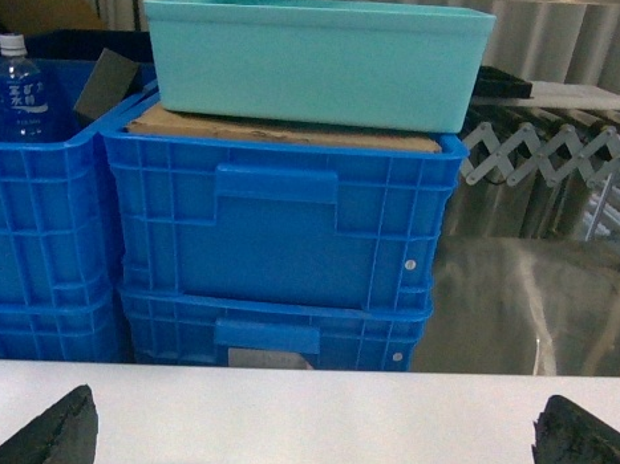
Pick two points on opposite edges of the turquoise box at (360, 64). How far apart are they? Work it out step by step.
Actual span ≈ 30.2 cm
Opposite edges: (152, 50), (477, 72)
Span in pixels = √((477 - 152)² + (72 - 50)²) = 326 px
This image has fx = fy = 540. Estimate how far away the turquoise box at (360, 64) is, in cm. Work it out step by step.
Depth = focal length × actual span / span in pixels = 540 × 30.2 / 326 = 50.0 cm
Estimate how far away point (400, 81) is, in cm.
48.5
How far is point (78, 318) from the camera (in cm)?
50.5
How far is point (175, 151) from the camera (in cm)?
45.5
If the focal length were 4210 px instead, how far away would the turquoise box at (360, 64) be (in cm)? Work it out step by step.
Depth = focal length × actual span / span in pixels = 4210 × 30.2 / 326 = 390.0 cm
